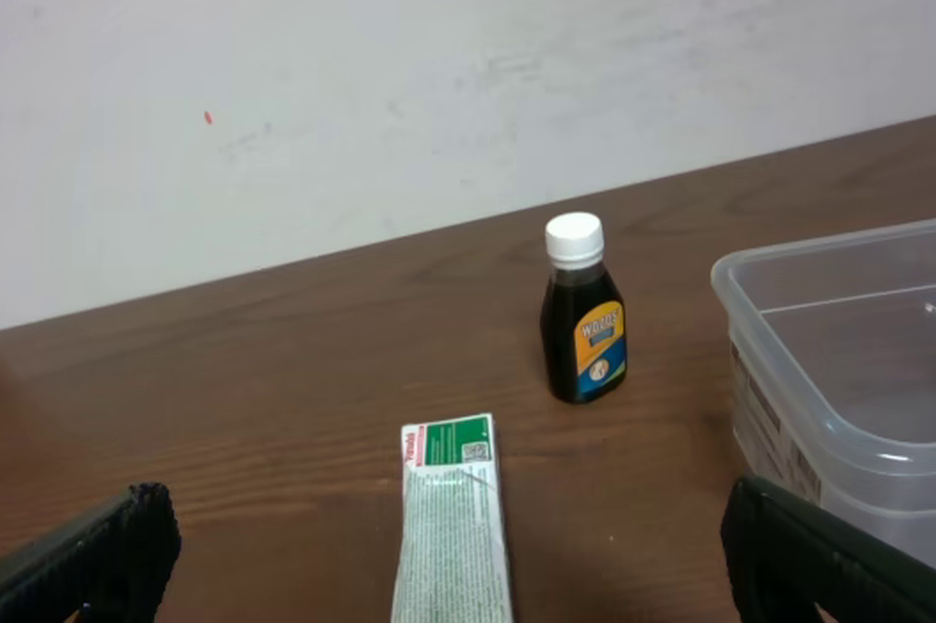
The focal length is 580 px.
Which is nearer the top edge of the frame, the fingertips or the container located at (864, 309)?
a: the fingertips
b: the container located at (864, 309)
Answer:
b
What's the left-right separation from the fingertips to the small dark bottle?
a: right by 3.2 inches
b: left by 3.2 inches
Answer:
a
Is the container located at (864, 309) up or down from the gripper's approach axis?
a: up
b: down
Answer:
b
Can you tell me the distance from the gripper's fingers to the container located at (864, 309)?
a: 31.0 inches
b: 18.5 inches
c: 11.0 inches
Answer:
c
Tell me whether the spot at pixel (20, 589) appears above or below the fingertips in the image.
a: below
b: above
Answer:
a
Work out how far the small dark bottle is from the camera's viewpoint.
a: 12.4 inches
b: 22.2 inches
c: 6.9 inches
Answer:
a
